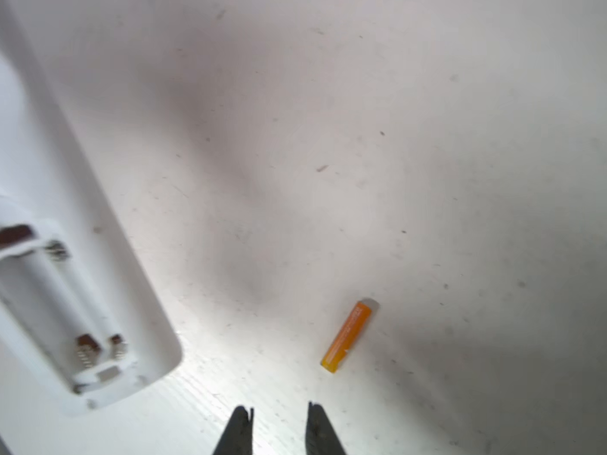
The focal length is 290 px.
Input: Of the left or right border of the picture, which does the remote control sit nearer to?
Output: left
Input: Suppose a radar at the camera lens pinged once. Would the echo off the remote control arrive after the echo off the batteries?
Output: no
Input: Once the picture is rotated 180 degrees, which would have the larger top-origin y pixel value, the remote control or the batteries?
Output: the remote control
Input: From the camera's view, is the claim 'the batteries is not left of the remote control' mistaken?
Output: no
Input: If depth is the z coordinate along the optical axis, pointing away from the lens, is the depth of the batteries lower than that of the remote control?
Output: no
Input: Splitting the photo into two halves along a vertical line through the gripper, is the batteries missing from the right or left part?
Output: left
